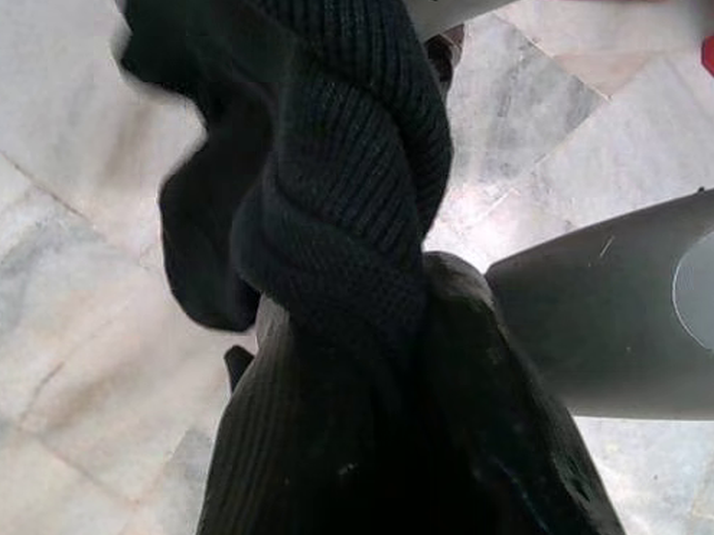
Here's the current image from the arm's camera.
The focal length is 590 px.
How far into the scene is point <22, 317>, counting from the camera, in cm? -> Approximately 75.3 centimeters.
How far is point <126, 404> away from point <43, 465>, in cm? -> Approximately 13.0 centimeters.
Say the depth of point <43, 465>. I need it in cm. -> Approximately 74.8 centimeters.
